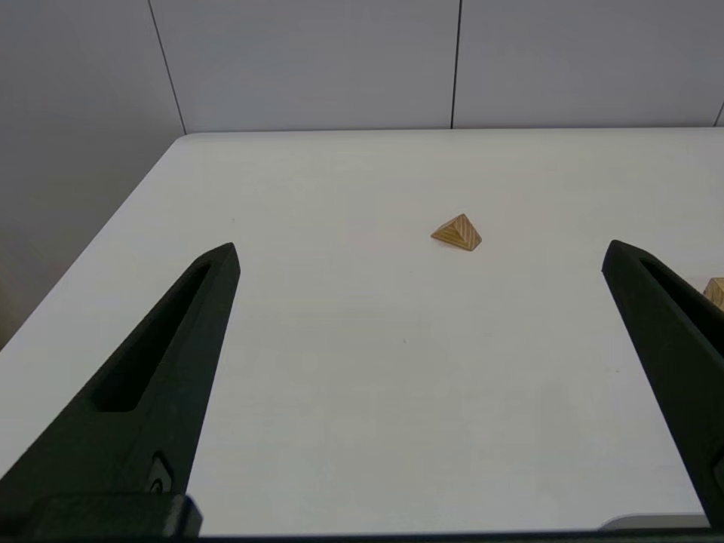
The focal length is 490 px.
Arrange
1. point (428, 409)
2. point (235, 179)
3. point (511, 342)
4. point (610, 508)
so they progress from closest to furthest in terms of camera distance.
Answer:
point (610, 508), point (428, 409), point (511, 342), point (235, 179)

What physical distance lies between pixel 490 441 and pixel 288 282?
0.23m

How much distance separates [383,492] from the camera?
291 mm

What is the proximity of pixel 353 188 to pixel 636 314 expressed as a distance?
0.49 meters

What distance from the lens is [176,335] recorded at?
0.09m

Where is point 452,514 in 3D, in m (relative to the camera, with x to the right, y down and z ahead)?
(0.053, 0.142, 0.278)

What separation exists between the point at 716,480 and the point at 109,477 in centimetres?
9.2

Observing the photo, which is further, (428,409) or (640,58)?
(640,58)

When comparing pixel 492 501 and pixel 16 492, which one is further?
pixel 492 501

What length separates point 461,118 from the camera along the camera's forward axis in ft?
2.31

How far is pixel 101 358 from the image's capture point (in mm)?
387

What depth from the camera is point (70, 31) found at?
661mm

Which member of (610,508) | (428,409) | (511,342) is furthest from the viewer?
(511,342)

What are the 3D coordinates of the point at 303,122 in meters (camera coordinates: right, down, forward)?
(-0.084, -0.218, 0.721)

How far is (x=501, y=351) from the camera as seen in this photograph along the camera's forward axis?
372mm

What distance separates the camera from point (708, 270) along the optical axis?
1.435 feet

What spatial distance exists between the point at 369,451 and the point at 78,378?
0.23 m

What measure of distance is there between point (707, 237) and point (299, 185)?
1.478 feet

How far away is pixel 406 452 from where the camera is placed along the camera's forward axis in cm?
31.1

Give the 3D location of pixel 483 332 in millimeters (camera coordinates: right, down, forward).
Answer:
(100, 49, 390)

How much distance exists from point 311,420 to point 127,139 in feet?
2.00

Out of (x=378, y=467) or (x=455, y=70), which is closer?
(x=378, y=467)

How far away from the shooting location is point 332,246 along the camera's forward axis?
0.49 metres
